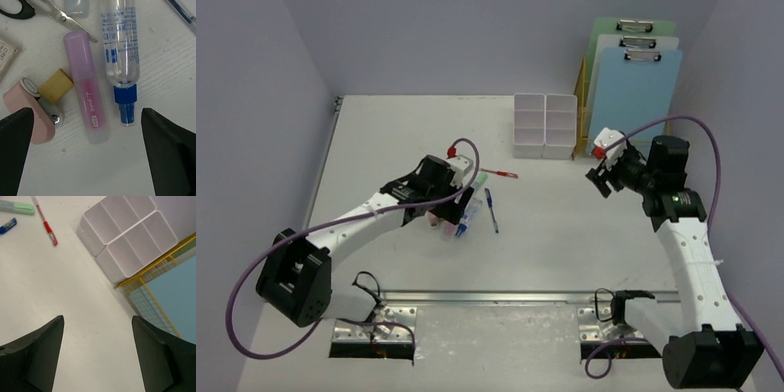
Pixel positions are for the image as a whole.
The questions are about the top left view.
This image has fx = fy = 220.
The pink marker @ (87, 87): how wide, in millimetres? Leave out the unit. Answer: 23
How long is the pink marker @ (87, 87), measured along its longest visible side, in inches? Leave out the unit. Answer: 4.6
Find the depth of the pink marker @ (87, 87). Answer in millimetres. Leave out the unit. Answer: 220
